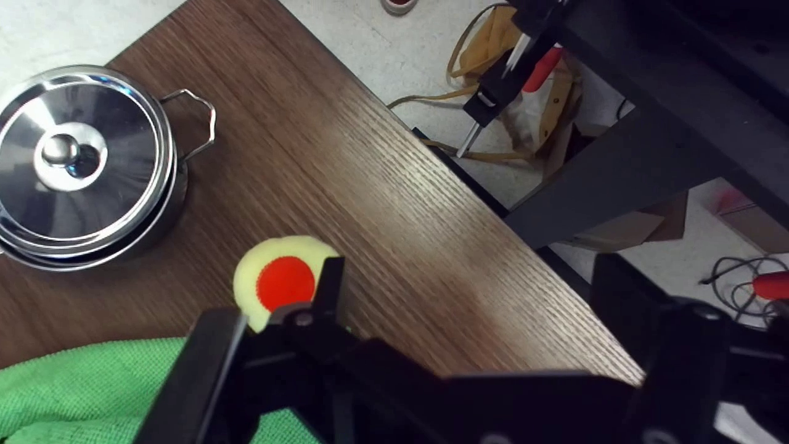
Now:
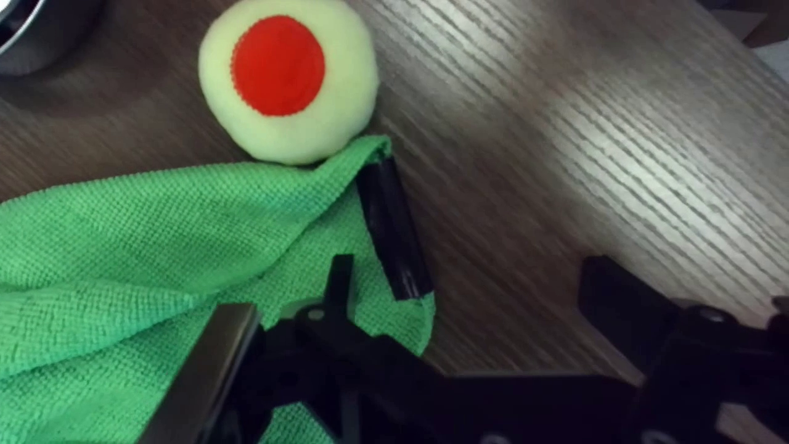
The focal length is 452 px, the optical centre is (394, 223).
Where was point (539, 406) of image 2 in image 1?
on the gripper
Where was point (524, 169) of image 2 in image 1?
[438, 357]
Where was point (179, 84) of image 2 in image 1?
[214, 277]
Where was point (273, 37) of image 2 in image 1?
[285, 267]
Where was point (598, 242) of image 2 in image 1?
hidden
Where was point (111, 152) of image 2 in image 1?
[155, 319]
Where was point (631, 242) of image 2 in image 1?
hidden
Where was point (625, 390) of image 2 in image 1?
on the gripper
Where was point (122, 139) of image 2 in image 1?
[165, 310]
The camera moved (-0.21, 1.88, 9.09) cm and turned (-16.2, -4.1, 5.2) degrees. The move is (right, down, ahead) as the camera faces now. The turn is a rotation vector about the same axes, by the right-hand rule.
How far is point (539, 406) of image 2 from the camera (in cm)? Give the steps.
In image 1: it moves with the camera, so can't triangulate
Depth: about 8.7 cm
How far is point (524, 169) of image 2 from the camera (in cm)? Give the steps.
In image 1: (438, 357)
Lens distortion: small
With the camera's turn undone = (438, 357) rotated by (16.2, 4.1, -5.2) degrees = (475, 220)
Shift in y = 220 - 169 = 51 px
Pixels from centre = 220 - 223 = -3 px
Depth = (focal length * move down - pixels from centre * move ahead) / shift = (452 * 1.88 - (-3) * 9.09) / 51 = (849.76 - (-27.27)) / 51 = 877.03 / 51 = 17.2 cm
